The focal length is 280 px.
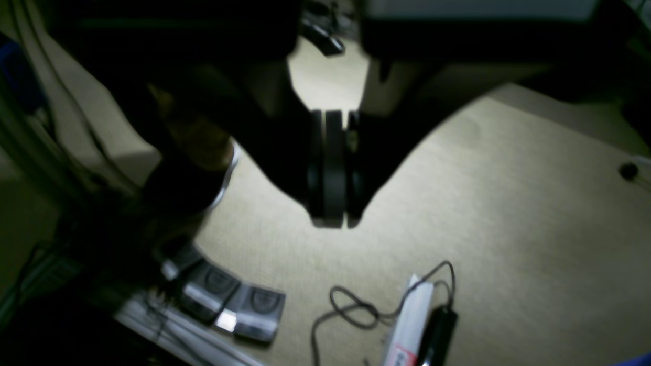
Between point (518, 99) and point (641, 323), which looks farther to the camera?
point (518, 99)

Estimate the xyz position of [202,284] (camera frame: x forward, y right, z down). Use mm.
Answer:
(669, -291, 239)

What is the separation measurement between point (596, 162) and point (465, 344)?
1031mm

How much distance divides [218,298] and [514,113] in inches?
54.31

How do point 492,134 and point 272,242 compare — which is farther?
point 492,134

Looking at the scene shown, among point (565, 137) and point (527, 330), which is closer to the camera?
point (527, 330)

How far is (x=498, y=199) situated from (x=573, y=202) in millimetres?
296

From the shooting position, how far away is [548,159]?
3.654 ft

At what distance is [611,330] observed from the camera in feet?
2.487

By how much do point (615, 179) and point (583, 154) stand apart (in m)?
0.149

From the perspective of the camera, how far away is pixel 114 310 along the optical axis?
0.610 m

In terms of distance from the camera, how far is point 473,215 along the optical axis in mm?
908

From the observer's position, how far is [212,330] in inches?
24.39

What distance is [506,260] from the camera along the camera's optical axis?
83.3cm

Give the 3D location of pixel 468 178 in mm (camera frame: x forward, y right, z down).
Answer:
(999, 510, -17)

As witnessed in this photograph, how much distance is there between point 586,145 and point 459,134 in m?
0.589

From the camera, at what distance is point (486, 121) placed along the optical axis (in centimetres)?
120.2

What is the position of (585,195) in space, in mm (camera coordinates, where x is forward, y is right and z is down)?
(1035, 957, 44)

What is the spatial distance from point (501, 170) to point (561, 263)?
0.349 meters

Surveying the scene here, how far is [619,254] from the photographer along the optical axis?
2.979 feet

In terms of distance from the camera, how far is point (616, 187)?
108.6 cm
